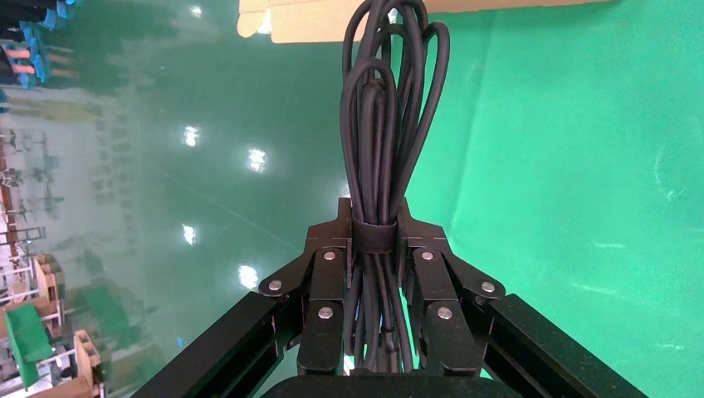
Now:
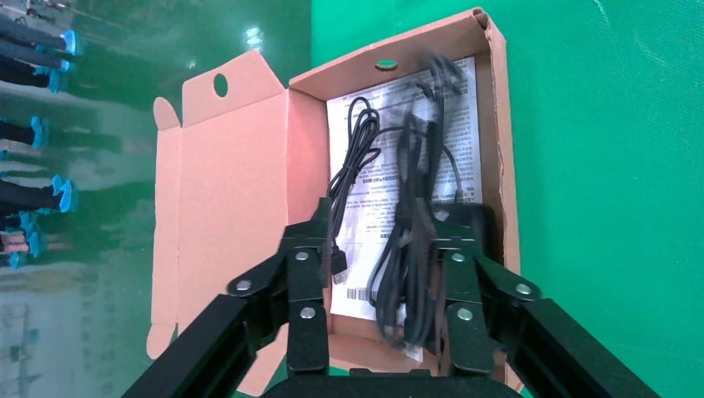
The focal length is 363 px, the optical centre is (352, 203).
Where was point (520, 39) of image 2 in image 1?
out of view
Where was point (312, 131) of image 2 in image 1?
out of view
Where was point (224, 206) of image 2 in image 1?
out of view
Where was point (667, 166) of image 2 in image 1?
out of view
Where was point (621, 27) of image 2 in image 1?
out of view
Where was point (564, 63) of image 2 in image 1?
out of view
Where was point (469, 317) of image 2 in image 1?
on the gripper
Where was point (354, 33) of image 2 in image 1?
out of view
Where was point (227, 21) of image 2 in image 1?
out of view
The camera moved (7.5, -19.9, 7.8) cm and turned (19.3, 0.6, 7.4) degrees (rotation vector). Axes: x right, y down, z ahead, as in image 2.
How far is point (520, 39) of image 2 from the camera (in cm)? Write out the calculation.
Match in image 1: out of view, so can't triangulate
Depth: about 23.5 cm
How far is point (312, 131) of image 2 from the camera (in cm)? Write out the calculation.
Match in image 1: out of view, so can't triangulate
Depth: about 32.2 cm
